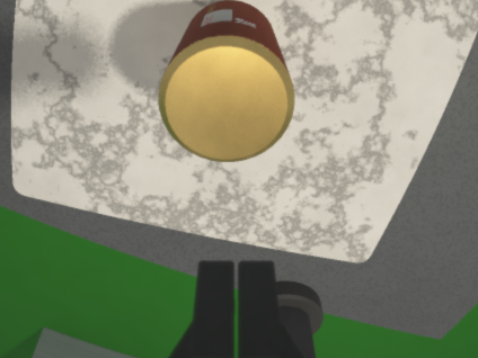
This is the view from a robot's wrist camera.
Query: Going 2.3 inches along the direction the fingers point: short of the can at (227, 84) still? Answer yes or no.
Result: yes
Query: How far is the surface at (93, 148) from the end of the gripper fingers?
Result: 11.0 inches
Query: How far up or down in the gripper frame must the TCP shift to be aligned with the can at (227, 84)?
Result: up by 0.6 inches
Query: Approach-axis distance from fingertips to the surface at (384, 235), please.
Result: 9.6 inches
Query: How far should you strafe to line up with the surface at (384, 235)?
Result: right by 5.7 inches
